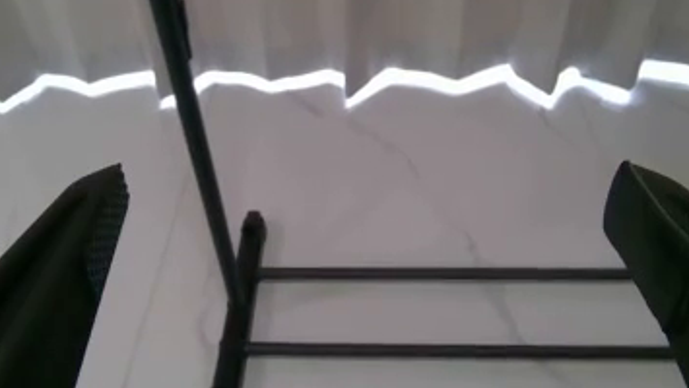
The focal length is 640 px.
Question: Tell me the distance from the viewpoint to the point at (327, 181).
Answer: Its depth is about 119 centimeters.

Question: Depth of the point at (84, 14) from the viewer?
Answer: About 132 centimeters.

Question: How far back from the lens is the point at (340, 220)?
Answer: That's 111 centimeters.

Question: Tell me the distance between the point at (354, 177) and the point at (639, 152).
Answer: roughly 54 centimeters

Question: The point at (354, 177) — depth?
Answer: Approximately 119 centimeters.

